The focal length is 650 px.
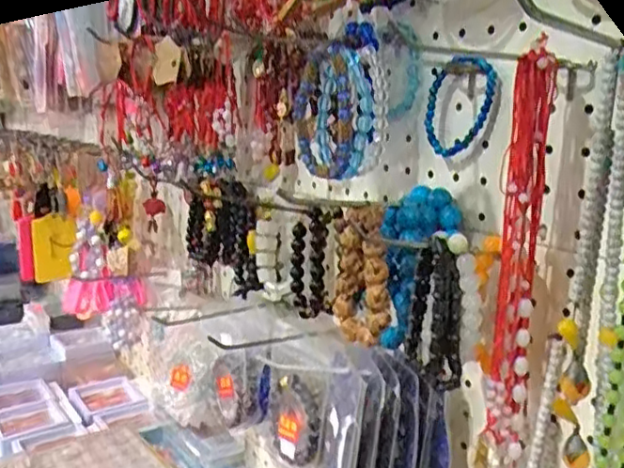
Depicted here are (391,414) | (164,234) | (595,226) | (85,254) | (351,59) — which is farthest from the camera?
(164,234)

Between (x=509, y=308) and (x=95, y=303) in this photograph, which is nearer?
(x=509, y=308)

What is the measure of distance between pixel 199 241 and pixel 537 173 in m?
0.389

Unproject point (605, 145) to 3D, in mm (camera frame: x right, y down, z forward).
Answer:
(148, -45, 330)

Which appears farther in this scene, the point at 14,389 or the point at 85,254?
the point at 14,389

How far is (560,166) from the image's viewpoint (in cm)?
40.3

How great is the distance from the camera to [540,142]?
1.217 feet

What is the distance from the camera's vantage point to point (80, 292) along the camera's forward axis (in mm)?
928

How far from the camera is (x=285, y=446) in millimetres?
558

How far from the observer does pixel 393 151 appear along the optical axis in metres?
0.527

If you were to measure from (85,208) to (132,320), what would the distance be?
16.3 centimetres

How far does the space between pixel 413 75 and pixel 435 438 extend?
0.890 ft

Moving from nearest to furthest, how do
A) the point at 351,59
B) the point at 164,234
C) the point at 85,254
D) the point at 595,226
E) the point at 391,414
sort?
the point at 595,226 < the point at 351,59 < the point at 391,414 < the point at 85,254 < the point at 164,234

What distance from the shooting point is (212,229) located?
65.6cm

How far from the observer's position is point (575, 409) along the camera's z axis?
0.358m

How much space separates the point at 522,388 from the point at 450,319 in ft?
0.203

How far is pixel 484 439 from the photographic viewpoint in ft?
1.320

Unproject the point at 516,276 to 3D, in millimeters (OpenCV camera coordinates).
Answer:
(120, 25, 386)

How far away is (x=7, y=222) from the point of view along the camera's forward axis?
135.6 cm

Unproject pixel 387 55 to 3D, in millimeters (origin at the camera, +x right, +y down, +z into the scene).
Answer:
(59, -140, 513)

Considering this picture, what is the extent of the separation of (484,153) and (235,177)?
0.301m

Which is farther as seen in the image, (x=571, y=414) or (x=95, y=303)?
(x=95, y=303)
